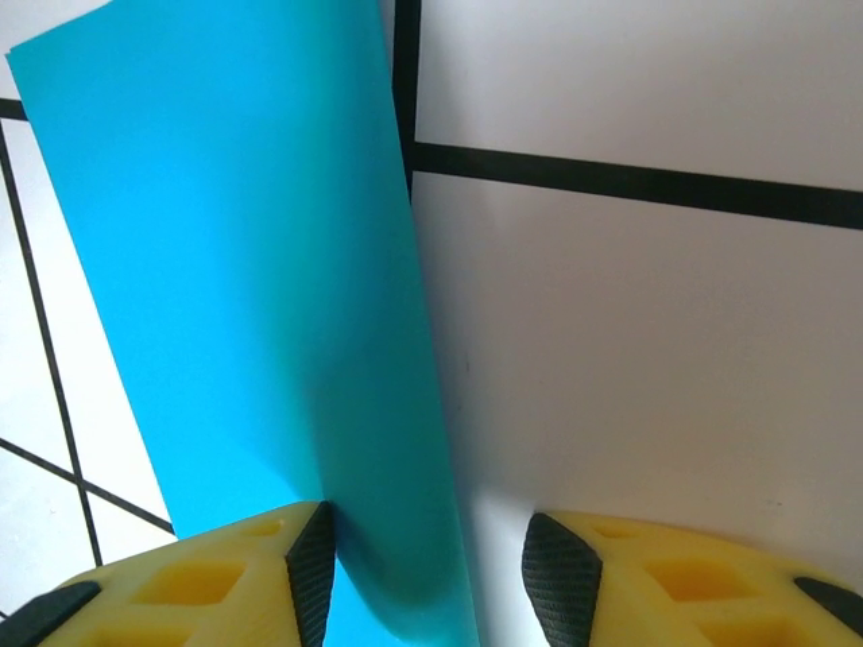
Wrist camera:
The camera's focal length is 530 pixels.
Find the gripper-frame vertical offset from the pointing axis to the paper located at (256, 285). up by 1.6 in
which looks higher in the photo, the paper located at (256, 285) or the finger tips the paper located at (256, 285)
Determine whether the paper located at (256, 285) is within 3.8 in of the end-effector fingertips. yes
